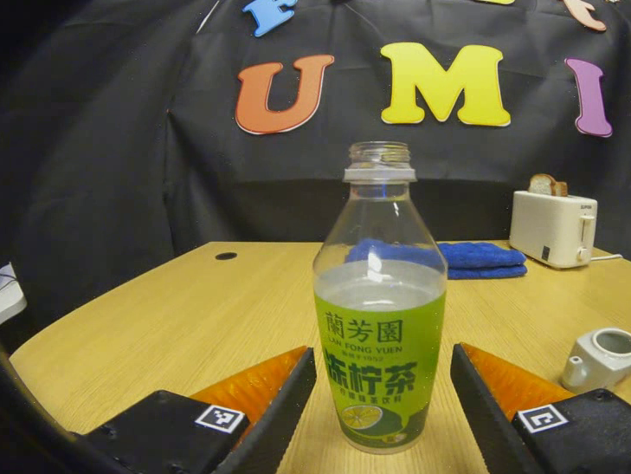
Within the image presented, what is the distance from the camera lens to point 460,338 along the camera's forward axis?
0.784ft

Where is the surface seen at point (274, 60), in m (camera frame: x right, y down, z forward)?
(-0.152, -0.555, 0.629)

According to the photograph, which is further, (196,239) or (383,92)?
(196,239)

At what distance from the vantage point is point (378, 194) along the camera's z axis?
0.373 ft

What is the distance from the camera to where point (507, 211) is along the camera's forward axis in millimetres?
566

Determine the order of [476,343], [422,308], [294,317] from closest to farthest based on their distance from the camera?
[422,308]
[476,343]
[294,317]

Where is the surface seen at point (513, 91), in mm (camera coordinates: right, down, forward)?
(486, -450, 491)

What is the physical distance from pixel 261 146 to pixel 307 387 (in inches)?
26.50

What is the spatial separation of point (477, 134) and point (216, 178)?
69.4 cm

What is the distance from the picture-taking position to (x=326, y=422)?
0.525 ft

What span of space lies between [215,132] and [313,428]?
794 millimetres

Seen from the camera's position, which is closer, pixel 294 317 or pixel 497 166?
pixel 294 317

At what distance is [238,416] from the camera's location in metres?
0.074

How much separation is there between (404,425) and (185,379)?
7.74 inches

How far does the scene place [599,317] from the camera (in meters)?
0.195

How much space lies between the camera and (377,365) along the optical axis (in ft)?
0.345

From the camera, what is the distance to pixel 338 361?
4.57 inches

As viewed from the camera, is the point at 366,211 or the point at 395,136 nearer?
the point at 366,211

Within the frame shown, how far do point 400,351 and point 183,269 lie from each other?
0.523m

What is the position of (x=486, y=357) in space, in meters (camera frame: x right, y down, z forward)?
(0.080, 0.069, 0.105)

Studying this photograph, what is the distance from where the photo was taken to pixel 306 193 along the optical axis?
26.48 inches

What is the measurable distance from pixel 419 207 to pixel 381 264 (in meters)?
0.553

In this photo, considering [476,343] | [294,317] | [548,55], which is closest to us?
[476,343]
